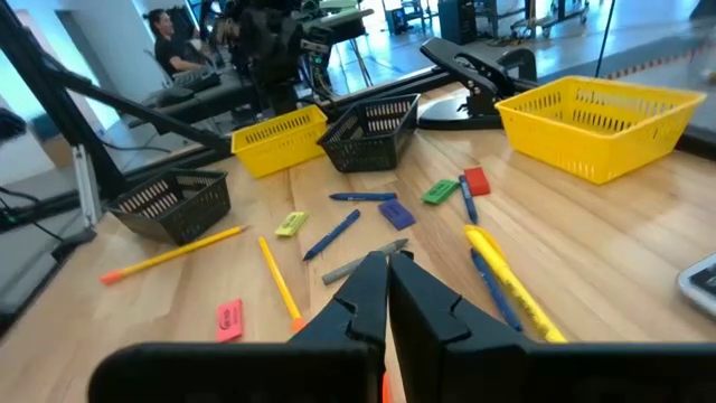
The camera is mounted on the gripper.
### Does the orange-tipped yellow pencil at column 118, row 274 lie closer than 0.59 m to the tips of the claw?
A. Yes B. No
A

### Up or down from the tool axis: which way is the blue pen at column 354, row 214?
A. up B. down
B

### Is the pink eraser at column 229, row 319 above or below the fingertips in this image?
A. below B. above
A

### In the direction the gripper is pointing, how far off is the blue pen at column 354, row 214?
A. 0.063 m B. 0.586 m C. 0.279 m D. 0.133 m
C

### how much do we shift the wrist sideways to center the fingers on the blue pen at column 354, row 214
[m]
0.012 m to the left

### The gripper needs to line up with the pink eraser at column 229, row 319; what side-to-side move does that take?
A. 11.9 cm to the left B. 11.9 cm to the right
A

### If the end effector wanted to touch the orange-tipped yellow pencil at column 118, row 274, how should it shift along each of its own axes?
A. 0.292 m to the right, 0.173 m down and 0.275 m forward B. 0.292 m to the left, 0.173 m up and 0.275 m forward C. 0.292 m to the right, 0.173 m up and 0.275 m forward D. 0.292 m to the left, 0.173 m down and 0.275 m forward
D

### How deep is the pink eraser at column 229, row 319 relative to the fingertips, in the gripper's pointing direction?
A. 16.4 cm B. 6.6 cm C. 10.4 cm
A

